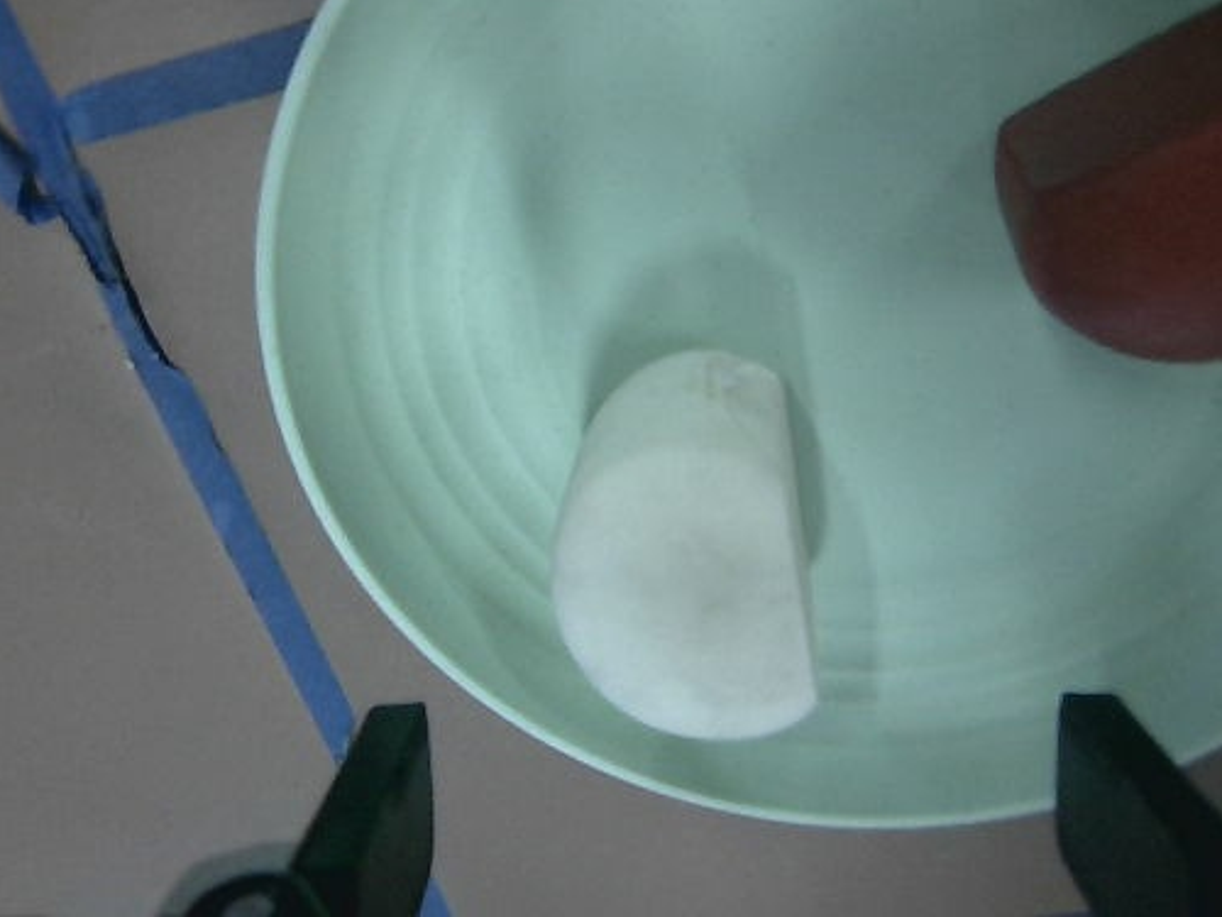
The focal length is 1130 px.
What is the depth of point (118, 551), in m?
0.24
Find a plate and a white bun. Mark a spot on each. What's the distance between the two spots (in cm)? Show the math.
Plate: at (597, 37), depth ≈ 17.9 cm
White bun: at (687, 546), depth ≈ 17.8 cm
Offset in the image plane ≈ 8.1 cm
Depth offset = 17.9 − 17.8 = 0.1 cm
Total distance = √(offset in the image plane² + depth offset²) = √(8.1² + 0.1²) = 8.1 cm
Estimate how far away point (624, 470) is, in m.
0.18
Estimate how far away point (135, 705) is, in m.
0.26
